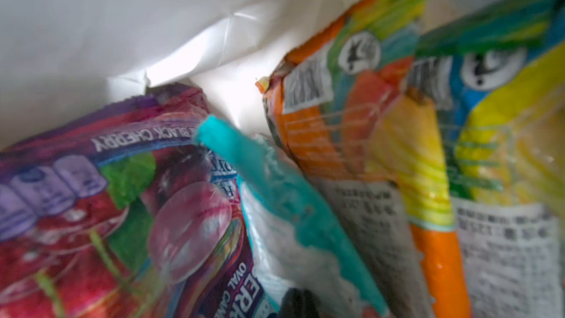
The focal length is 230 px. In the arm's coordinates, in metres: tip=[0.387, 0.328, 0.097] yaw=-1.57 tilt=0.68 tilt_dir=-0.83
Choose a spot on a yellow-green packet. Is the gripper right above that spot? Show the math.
Yellow-green packet: pixel (504, 139)
Spot straight below the gripper: (260, 264)
Gap right in the picture: about 0.023 m
Gap up in the picture: about 0.057 m
Picture right, in the arm's axes = (cos(yaw), sin(yaw)) = (cos(-1.57), sin(-1.57)) = (0.001, -1.000)
Picture up, in the arm's axes = (-sin(yaw), cos(yaw)) = (1.000, 0.001)
Move = gap right * picture right + gap up * picture up = 0.023 * (0.001, -1.000) + 0.057 * (1.000, 0.001) = (0.057, -0.023) m
Goal = tip + move = (0.387, 0.328) + (0.057, -0.023) = (0.444, 0.305) m
Distance to move = sqrt(0.057^2 + (-0.023)^2) = 0.061 m
Lined up (within 0.02 m)? 0.061 >= 0.02, so no
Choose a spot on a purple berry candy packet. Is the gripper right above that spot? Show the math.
Purple berry candy packet: pixel (87, 229)
Spot straight below the gripper: (260, 264)
Gap right in the picture: about -0.064 m
Gap up in the picture: about 0.035 m
Picture right, in the arm's axes = (cos(yaw), sin(yaw)) = (cos(-1.57), sin(-1.57)) = (0.001, -1.000)
Picture up, in the arm's axes = (-sin(yaw), cos(yaw)) = (1.000, 0.001)
Move = gap right * picture right + gap up * picture up = -0.064 * (0.001, -1.000) + 0.035 * (1.000, 0.001) = (0.035, 0.064) m
Goal = tip + move = (0.387, 0.328) + (0.035, 0.064) = (0.422, 0.392) m
Distance to move = sqrt(0.035^2 + 0.064^2) = 0.073 m
Lined up (within 0.02 m)? 0.073 >= 0.02, so no
